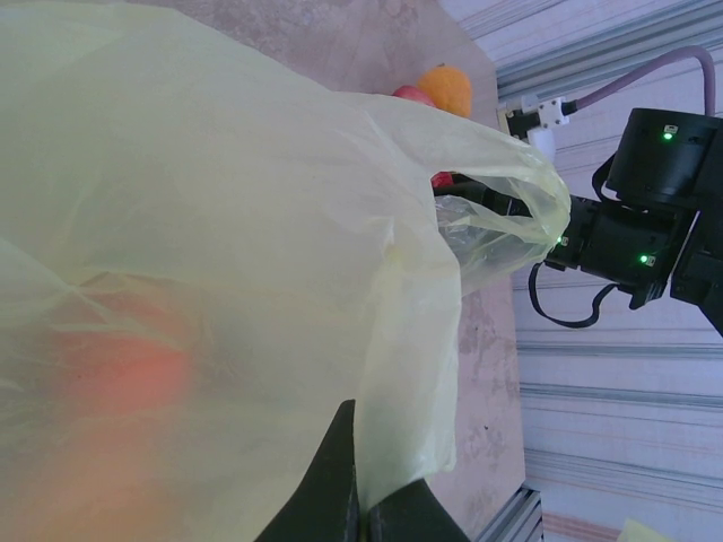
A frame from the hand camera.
Prompt: How much further from the camera does the spot at pixel <588, 42> appear to be than the spot at pixel <320, 207>?
Response: Around 0.407 m deeper.

Prompt: how far away is the plastic bag at <227, 226> from the spot at pixel <365, 52>
Response: approx 0.275 m

Prompt: How far from the spot at pixel <236, 491> is the spot at pixel <320, 207>?
Response: My estimate is 0.181 m.

Prompt: which is nearer, the plastic bag at <227, 226> or the spot at pixel <558, 438>
Response: The plastic bag at <227, 226> is closer.

Prompt: What distance separates the spot at pixel <280, 27> from the camera?
Response: I'd say 0.346 m.

Prompt: How much distance separates the camera from the spot at pixel <236, 491>?
Response: Roughly 0.258 m from the viewpoint.

